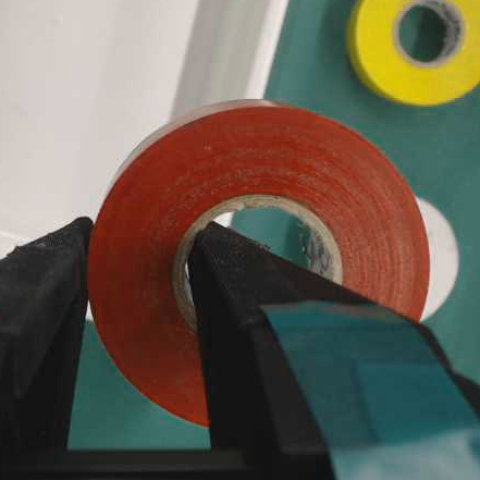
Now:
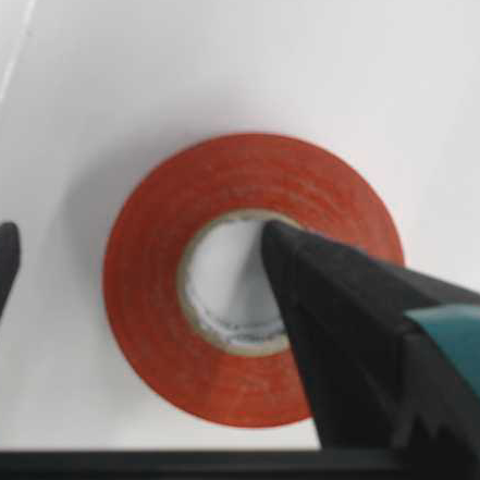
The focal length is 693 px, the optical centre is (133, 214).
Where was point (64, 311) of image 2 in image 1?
out of view
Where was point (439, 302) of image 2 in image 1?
on the gripper
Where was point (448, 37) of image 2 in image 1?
out of view
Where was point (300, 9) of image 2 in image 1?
out of view
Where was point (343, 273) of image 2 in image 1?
on the gripper
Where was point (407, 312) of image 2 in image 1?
on the gripper
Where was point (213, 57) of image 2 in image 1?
out of view
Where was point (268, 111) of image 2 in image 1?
out of view
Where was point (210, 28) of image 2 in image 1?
out of view
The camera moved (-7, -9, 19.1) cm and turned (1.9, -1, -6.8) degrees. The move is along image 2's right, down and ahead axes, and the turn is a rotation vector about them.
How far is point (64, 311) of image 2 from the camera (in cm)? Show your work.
Same point in image 1: out of view, so can't triangulate
Depth ≈ 19.7 cm
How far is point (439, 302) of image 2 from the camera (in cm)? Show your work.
Same point in image 1: it moves with the camera, so can't triangulate
Depth ≈ 10.5 cm
